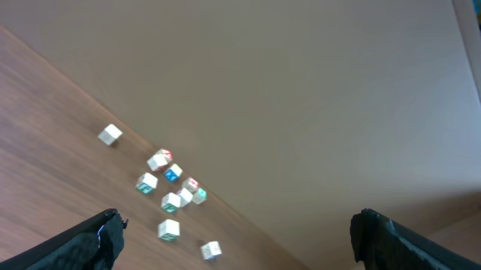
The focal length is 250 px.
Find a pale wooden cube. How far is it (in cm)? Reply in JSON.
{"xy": [110, 133], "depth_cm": 53.1}
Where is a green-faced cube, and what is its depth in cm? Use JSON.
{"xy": [169, 228], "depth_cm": 50.1}
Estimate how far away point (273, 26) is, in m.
0.524
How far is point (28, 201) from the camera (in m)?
0.357
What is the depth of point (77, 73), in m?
0.571
